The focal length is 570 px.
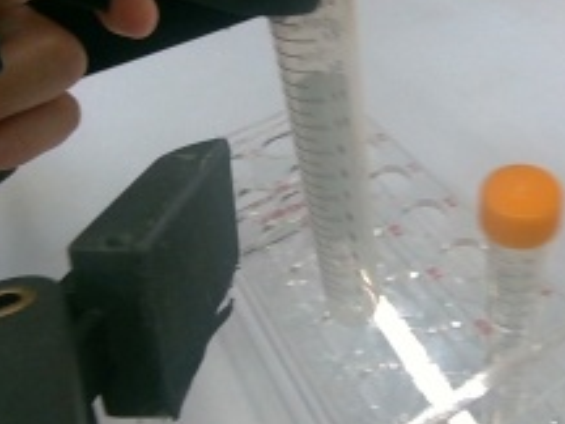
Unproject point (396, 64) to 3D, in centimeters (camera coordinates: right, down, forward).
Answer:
(8.2, -10.6, 39.8)

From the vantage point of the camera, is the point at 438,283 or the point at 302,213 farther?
the point at 302,213

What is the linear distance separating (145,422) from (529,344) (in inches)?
6.48

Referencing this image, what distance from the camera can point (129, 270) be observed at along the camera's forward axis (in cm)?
7.2

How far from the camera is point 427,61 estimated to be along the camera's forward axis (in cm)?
39.2

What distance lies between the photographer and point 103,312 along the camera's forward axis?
74 mm

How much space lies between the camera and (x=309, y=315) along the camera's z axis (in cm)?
19.2

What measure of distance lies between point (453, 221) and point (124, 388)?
0.146 metres

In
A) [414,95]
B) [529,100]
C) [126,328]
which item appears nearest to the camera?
[126,328]

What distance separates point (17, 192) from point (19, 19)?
23.6 cm

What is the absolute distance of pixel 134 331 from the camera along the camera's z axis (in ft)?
0.244

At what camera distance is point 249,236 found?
0.731 ft

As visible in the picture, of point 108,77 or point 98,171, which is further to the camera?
point 108,77

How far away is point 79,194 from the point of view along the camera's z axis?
1.200 ft

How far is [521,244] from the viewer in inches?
5.28

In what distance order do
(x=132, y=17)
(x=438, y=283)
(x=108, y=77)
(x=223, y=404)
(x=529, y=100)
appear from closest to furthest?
(x=132, y=17)
(x=438, y=283)
(x=223, y=404)
(x=529, y=100)
(x=108, y=77)

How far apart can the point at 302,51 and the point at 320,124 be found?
0.050 feet

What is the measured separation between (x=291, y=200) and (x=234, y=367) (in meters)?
0.083

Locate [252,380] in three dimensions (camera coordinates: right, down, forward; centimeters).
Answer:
(-1.1, 7.2, 25.4)

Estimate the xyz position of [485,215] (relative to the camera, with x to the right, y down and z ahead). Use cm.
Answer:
(5.1, 0.1, 13.7)

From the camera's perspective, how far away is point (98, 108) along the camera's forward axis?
42.9 centimetres

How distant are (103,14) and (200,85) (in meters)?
0.277
